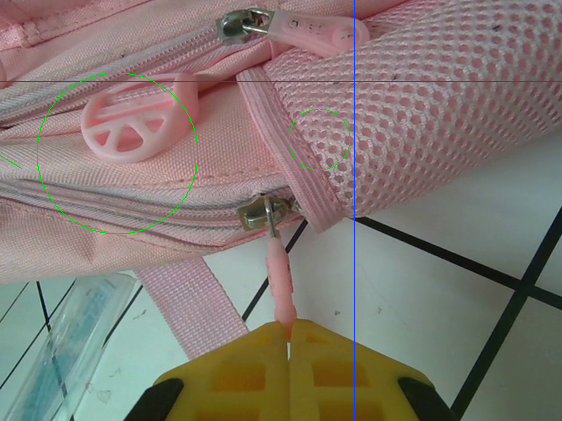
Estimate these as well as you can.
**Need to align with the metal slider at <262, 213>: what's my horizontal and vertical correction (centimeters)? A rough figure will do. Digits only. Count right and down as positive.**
-1, -3

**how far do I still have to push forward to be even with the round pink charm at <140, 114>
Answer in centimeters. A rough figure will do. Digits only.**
4

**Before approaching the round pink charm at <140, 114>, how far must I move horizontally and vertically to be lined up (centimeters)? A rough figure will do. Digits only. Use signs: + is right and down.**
-4, -5

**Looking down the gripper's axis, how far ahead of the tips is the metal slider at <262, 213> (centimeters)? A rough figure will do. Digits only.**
2

